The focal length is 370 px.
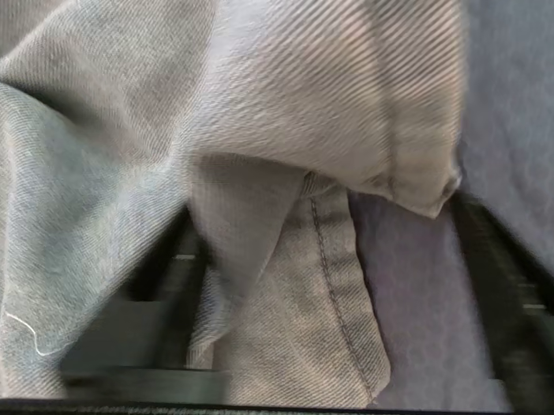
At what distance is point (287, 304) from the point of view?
0.132 metres

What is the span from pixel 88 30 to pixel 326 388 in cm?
15.3

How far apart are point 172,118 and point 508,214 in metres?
0.126

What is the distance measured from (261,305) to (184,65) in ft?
0.292

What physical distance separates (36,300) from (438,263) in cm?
14.5

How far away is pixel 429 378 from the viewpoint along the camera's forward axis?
142 millimetres

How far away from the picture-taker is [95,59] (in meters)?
0.137

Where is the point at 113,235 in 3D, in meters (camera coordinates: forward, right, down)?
(0.140, -0.060, 0.010)

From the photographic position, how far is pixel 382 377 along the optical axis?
0.137 meters

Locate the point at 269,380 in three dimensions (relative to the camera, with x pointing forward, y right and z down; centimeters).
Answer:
(13.5, -0.3, 6.3)

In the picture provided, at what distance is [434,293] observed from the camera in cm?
13.8

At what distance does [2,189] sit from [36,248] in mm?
32

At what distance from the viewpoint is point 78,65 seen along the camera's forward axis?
13.9 centimetres

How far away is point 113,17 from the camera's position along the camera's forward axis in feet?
0.435

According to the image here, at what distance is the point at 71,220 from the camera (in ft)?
0.467

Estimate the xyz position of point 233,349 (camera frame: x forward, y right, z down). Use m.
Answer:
(0.134, -0.016, 0.051)

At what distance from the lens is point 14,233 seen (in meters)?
0.137
